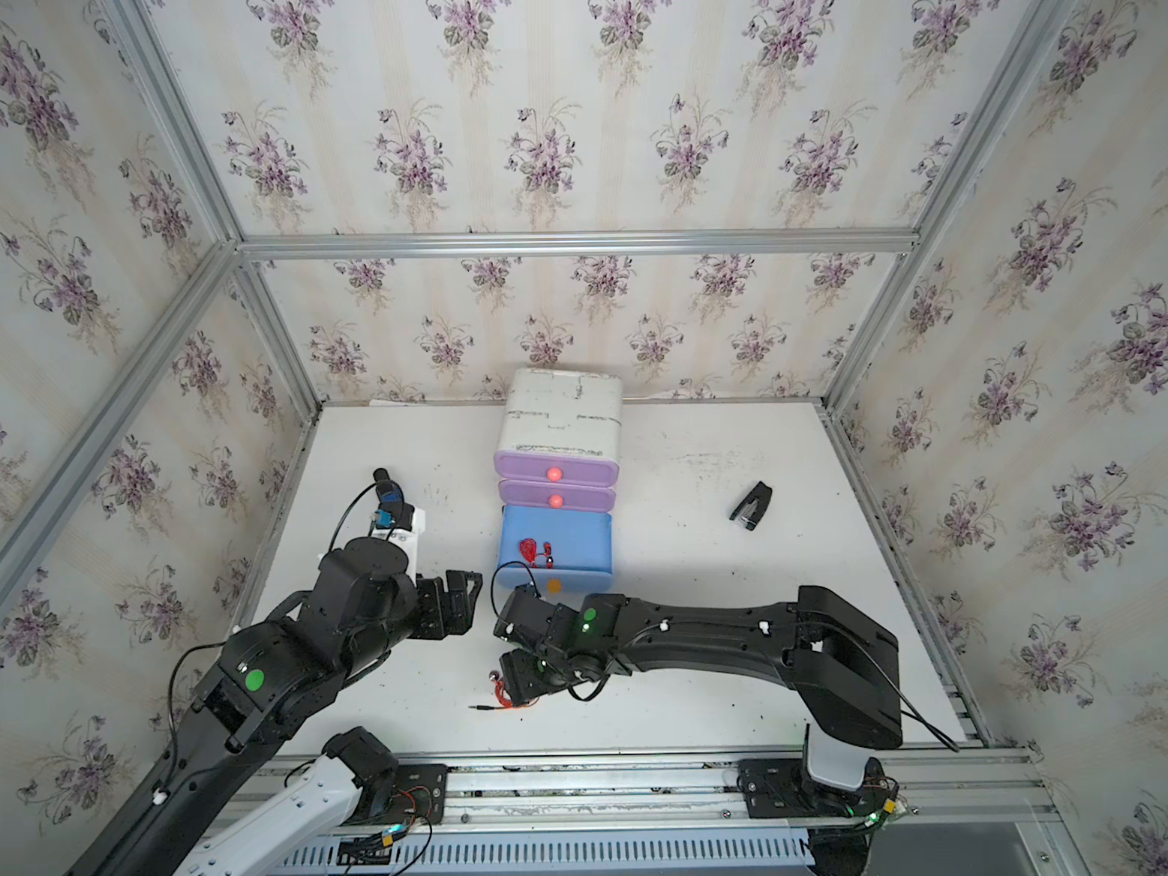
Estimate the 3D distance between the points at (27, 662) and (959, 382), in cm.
132.8
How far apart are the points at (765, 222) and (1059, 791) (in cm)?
94.7
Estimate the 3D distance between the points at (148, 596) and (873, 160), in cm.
129.4
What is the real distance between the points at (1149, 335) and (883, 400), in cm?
48.6
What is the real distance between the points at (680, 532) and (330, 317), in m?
0.803
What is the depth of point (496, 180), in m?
0.913
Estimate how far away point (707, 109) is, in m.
0.838
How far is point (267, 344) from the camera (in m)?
1.095
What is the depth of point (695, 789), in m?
0.765
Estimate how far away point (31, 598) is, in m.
0.607
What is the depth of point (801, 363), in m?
1.201
